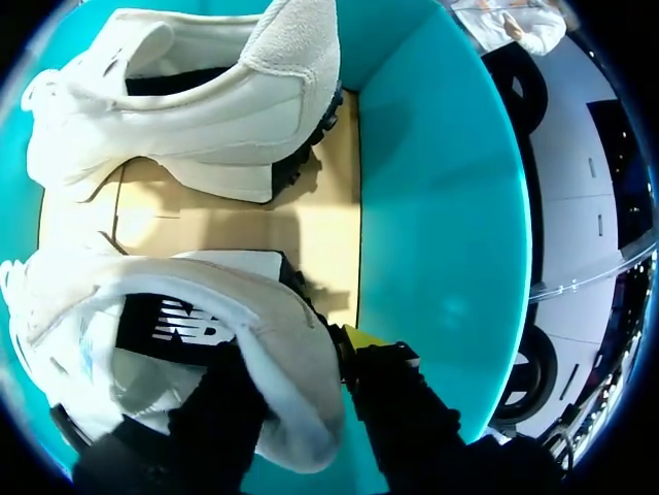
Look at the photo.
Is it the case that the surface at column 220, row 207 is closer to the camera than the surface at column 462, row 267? nope
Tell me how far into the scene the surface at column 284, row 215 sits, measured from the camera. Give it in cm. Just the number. 16.3
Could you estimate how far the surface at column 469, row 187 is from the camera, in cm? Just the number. 8.0
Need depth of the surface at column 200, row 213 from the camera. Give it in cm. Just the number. 14.2
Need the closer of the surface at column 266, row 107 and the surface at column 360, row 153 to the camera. surface at column 266, row 107
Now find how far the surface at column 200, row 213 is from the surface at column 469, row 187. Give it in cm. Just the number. 16.9
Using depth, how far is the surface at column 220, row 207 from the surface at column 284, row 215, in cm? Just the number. 4.9
